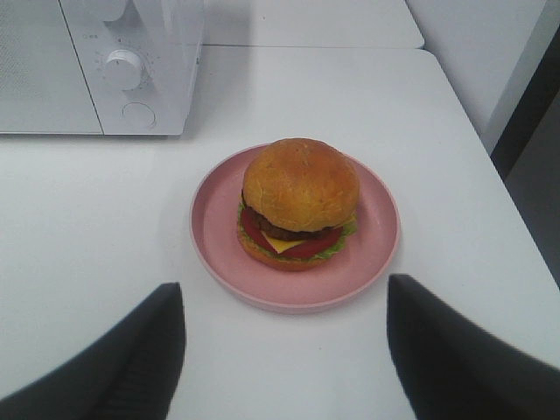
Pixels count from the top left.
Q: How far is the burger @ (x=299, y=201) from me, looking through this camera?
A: 14.0 in
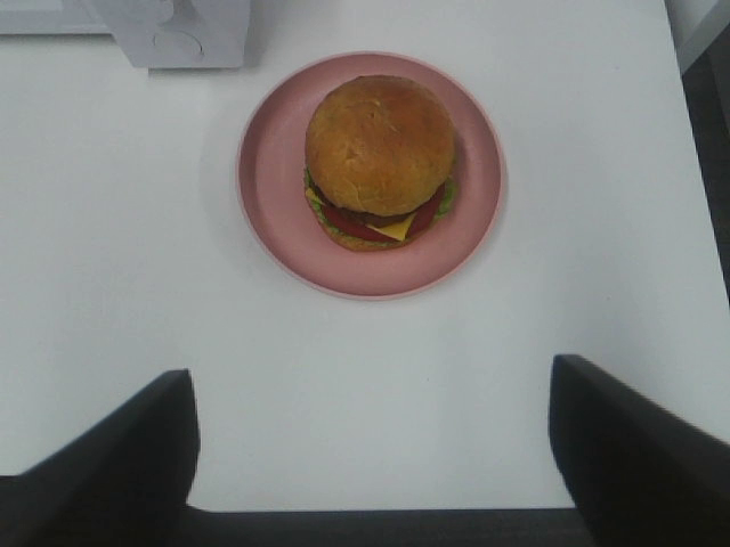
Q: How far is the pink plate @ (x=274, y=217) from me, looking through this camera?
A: 17.5 in
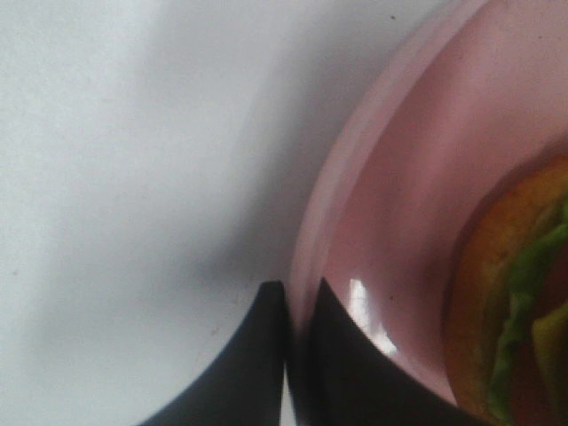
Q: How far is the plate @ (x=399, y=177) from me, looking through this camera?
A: 5.1 in
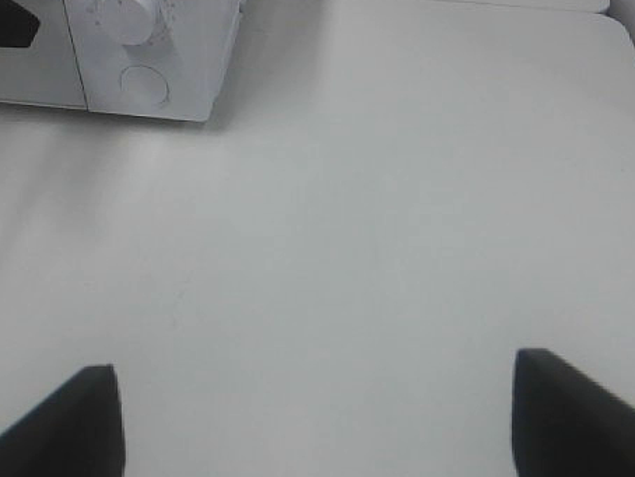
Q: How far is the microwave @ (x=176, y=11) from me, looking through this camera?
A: 18.0 in
